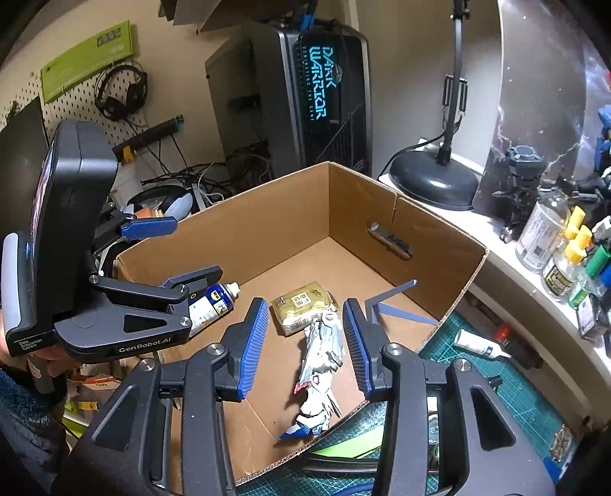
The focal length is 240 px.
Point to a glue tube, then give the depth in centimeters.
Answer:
(477, 343), 24.2 centimeters

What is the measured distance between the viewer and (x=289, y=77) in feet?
0.921

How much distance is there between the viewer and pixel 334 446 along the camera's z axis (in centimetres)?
17.8

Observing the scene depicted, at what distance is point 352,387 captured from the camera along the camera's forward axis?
0.245 metres

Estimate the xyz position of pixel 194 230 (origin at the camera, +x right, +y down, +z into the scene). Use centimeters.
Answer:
(-14.0, -1.9, 28.1)

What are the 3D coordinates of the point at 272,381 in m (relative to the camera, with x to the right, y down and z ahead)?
(-0.038, 0.170, 0.258)

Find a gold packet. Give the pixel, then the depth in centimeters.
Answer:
(303,305), 31.1 centimeters

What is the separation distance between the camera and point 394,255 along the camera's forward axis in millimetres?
327

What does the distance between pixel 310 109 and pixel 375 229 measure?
0.694ft

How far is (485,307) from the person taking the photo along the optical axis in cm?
28.8

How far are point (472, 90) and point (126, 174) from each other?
85.7cm

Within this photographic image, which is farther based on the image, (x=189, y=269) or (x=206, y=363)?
(x=189, y=269)

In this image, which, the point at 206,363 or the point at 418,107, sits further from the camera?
the point at 418,107

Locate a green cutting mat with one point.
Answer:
[508,386]

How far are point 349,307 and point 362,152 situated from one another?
0.384 metres

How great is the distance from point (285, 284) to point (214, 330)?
0.136m

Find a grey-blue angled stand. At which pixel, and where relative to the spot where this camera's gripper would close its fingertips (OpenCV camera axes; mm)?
(404, 313), offset (148, 63, 187)

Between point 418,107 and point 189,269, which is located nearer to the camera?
point 189,269

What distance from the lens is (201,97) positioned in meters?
0.664

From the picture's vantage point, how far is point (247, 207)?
31.2 cm

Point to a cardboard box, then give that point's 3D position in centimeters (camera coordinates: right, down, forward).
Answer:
(267, 224), at (-5.4, -3.1, 34.9)

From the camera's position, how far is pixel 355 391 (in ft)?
0.790
